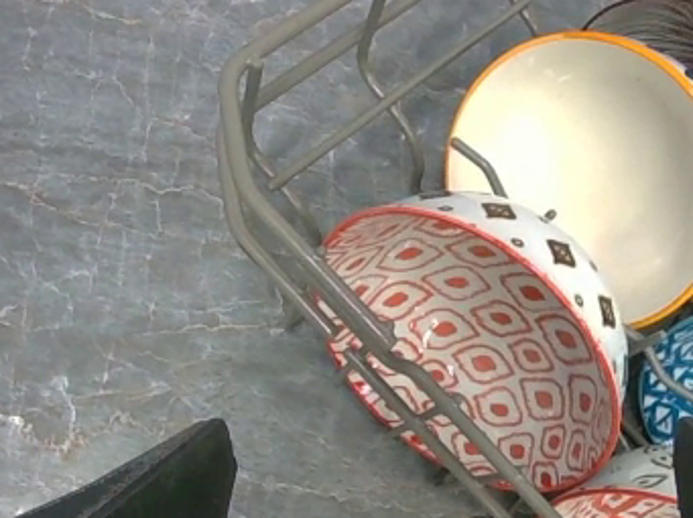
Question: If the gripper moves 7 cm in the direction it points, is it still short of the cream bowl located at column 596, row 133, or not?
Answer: yes

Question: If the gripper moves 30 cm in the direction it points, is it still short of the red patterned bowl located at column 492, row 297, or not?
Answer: no

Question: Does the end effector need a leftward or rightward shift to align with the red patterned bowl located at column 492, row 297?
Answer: Hmm, right.

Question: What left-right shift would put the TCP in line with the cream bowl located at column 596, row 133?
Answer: 5.4 cm right or so.

